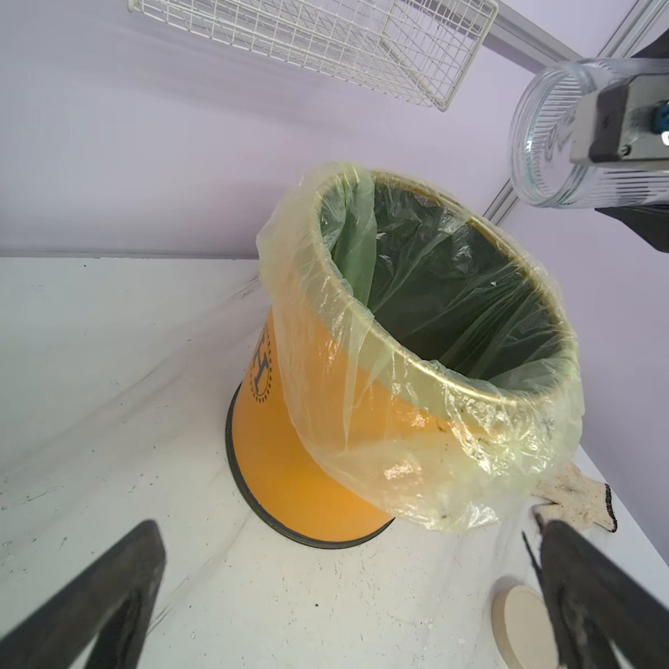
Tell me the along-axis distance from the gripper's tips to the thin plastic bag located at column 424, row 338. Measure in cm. ~32.3 cm
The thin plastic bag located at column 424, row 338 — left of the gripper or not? No
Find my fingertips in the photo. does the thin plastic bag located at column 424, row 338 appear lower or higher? Higher
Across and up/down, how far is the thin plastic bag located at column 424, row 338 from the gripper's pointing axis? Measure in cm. Right 7.6 cm; down 11.8 cm
